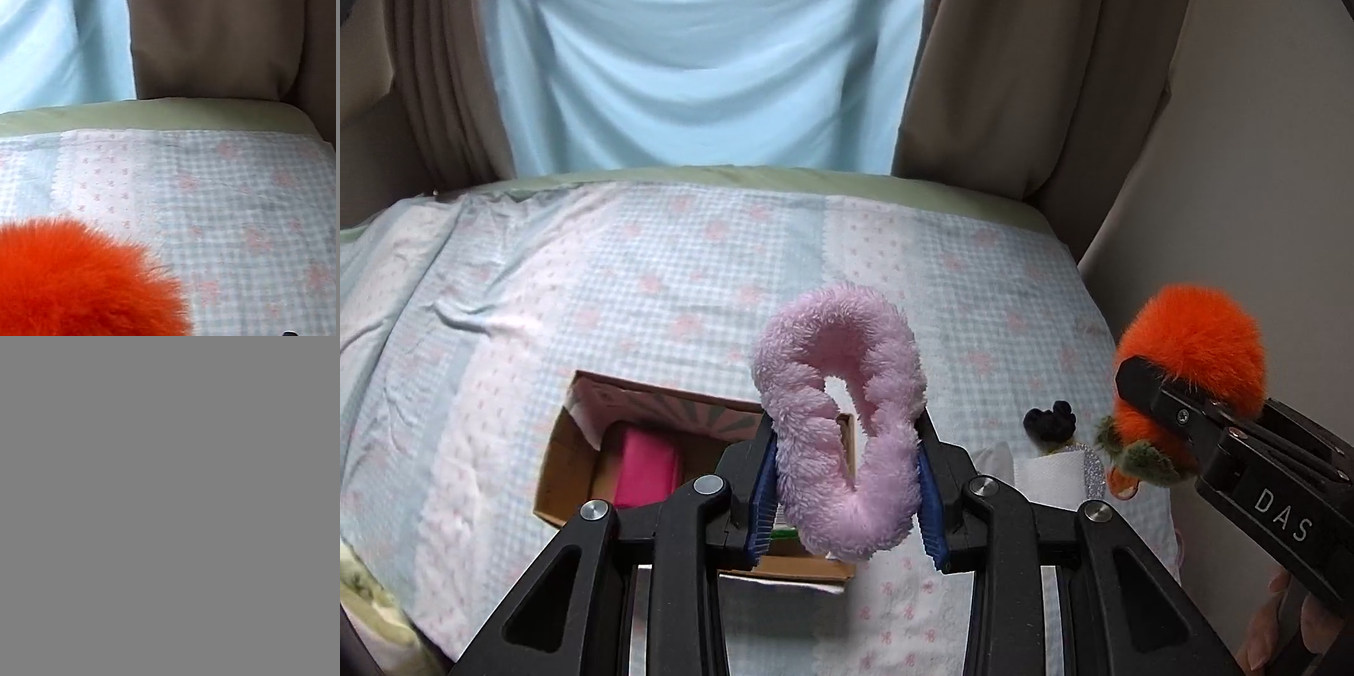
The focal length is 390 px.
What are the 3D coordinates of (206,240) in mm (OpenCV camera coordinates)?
(60, 106, 582)

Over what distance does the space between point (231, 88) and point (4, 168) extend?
1.724 ft

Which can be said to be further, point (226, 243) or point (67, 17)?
point (67, 17)

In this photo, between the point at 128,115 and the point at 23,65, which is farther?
the point at 23,65

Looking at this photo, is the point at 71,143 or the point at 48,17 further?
the point at 48,17

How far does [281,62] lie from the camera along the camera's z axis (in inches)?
32.09

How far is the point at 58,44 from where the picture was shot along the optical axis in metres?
1.001

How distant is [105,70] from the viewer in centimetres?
106.4

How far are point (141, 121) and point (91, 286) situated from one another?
74.3 cm

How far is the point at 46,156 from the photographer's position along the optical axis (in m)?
0.724

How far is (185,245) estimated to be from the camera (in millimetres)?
575

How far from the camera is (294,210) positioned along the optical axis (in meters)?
0.628

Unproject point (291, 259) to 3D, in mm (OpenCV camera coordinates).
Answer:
(190, 125, 557)

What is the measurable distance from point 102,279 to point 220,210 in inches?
21.91

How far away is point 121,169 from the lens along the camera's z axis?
69.6cm

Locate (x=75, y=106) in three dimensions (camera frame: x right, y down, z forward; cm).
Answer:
(-20.2, -14.1, 86.6)

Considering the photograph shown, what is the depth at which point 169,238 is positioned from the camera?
583 mm

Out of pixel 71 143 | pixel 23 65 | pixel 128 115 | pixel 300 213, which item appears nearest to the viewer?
pixel 300 213

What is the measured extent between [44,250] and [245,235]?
21.01 inches

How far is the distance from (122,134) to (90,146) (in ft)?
0.224

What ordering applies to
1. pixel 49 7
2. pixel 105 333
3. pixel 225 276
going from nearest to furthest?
pixel 105 333 → pixel 225 276 → pixel 49 7

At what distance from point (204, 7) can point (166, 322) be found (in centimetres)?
76.0

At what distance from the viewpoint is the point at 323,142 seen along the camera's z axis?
77.8cm
